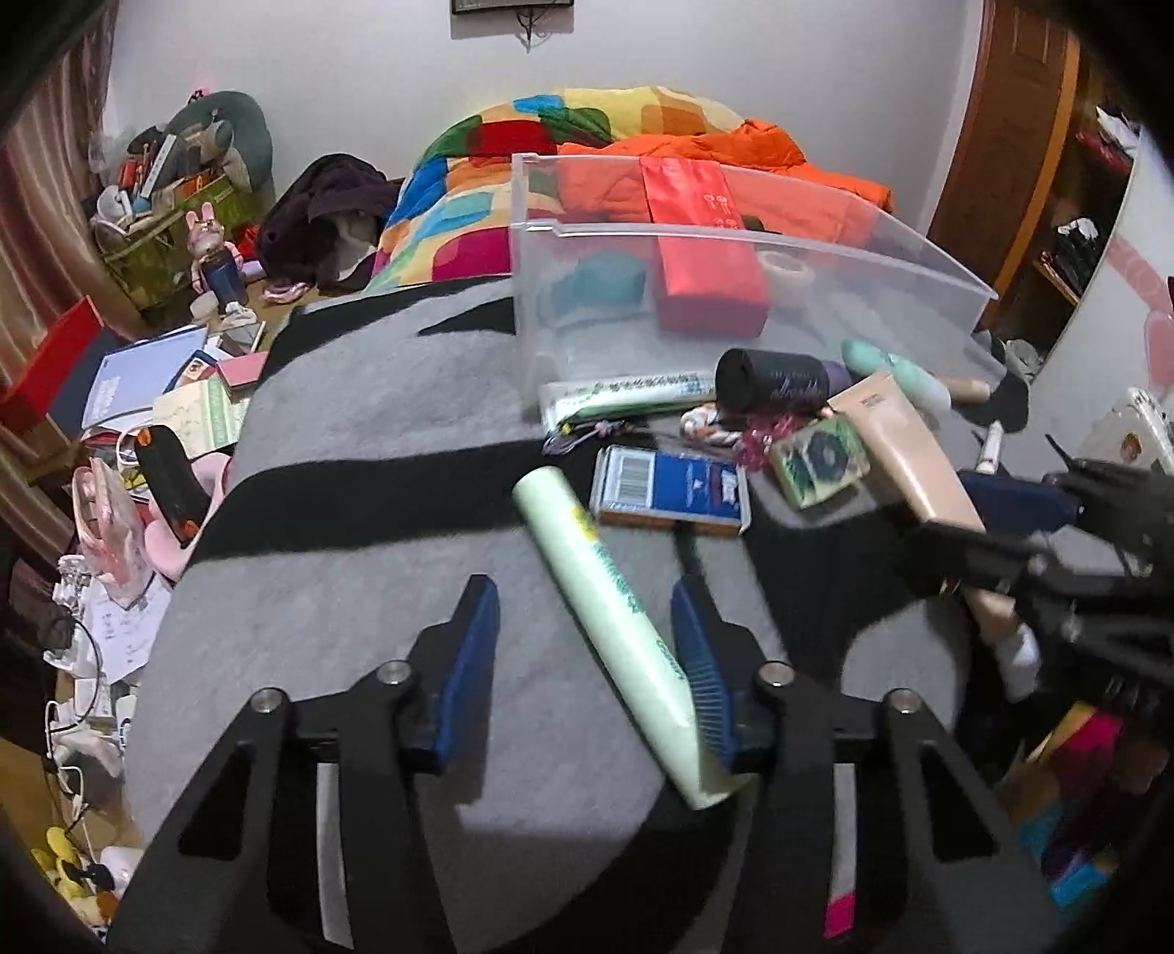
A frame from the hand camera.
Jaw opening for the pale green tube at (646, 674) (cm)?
Best guess: 1.5 centimeters.
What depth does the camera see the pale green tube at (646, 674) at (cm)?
Somewhere near 10.1 centimeters.
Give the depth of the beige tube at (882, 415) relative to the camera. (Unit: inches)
About 5.8 inches from the camera.
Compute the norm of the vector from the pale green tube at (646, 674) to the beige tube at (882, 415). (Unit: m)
0.131 meters or so.
